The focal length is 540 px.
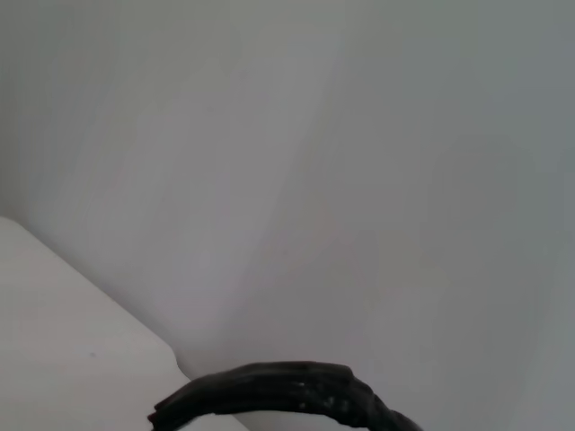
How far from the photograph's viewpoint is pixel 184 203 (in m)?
0.621

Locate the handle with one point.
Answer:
(288, 395)

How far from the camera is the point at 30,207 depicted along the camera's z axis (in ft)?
2.623

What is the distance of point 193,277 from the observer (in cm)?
60.1

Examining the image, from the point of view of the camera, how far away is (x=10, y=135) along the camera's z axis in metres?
0.851

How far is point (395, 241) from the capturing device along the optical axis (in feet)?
1.531

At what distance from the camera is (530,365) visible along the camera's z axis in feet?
1.309

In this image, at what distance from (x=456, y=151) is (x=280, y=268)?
0.658 feet

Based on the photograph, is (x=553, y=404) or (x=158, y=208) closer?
(x=553, y=404)

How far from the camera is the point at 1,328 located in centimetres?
50.1

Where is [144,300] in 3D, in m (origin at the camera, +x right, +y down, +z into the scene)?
(-0.175, 0.098, 0.641)

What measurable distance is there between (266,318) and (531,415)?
9.76 inches

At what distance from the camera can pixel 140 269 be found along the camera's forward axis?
2.137 ft

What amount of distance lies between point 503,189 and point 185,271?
349 millimetres

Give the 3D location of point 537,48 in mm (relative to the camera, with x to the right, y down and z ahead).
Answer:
(184, -127, 414)

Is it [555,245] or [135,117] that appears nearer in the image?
[555,245]

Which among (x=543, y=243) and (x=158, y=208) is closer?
(x=543, y=243)

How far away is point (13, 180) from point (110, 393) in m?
0.503
